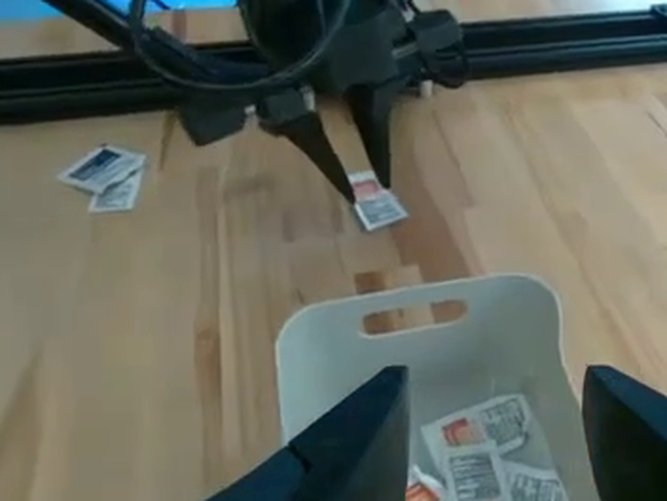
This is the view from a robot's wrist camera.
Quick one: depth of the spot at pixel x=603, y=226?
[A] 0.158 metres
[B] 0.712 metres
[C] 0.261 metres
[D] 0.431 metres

[D]

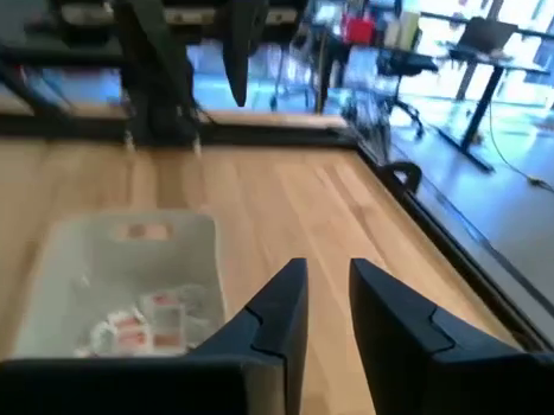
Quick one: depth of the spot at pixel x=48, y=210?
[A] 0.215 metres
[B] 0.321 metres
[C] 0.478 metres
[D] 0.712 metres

[C]

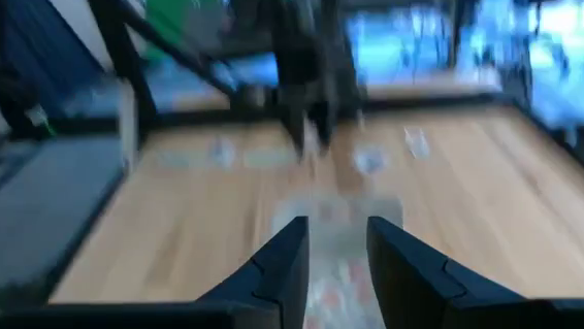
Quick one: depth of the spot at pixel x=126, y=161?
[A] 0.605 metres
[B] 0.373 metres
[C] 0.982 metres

[A]

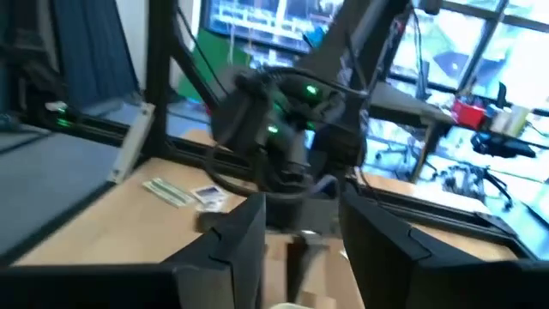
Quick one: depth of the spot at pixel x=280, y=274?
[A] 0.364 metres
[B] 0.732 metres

[A]

